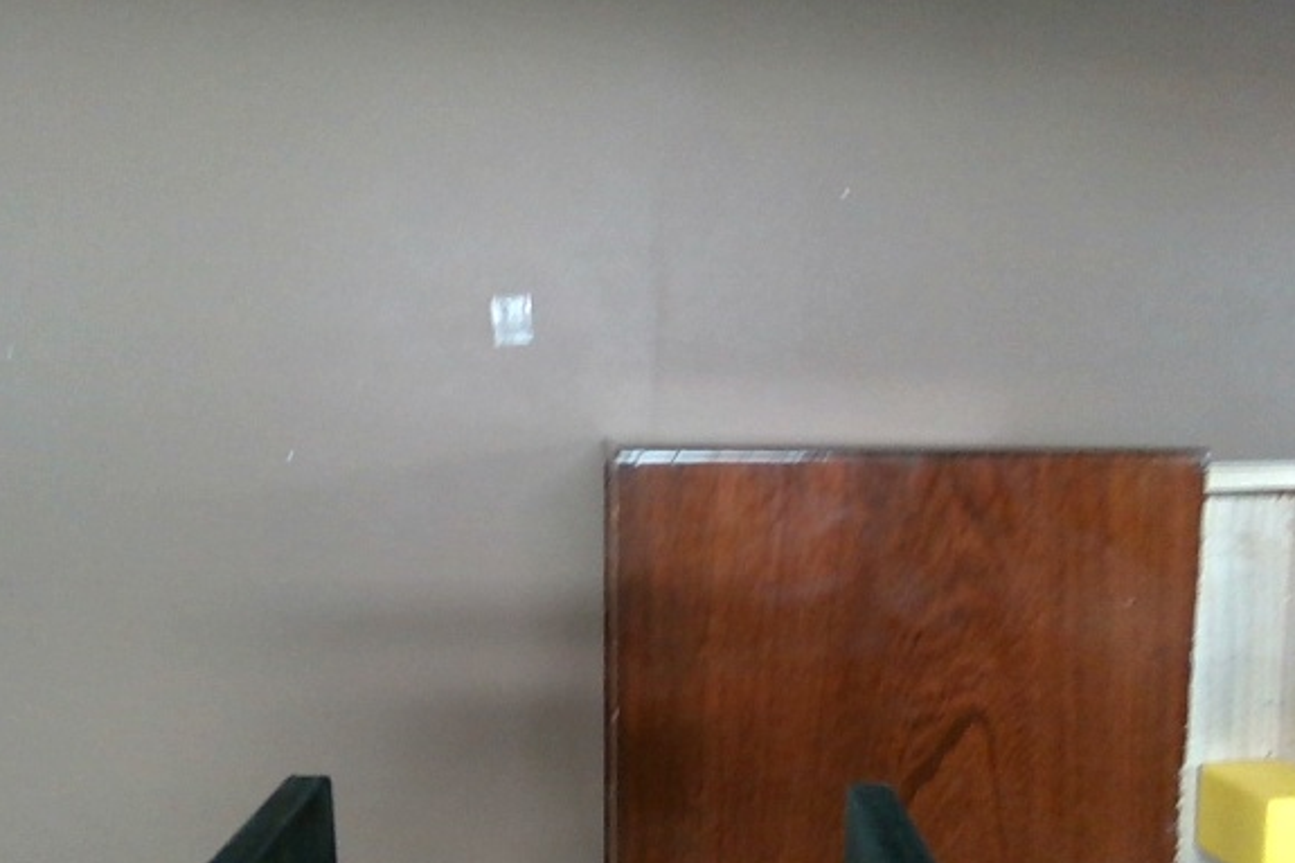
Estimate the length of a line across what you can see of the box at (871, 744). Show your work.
Real span ≈ 25.8 cm
Edges: (606, 744), (1185, 744)
Span in pixels = 1185 − 606 = 579 px
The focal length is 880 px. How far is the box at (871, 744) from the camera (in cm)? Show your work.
Distance = focal length × real span ÷ span in pixels = 880 × 25.8 ÷ 579 = 39.2 cm
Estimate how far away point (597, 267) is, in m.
0.560
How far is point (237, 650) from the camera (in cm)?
57.3
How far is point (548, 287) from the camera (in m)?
0.560
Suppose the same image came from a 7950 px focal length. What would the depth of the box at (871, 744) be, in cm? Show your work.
Distance = focal length × real span ÷ span in pixels = 7950 × 25.8 ÷ 579 = 354.2 cm
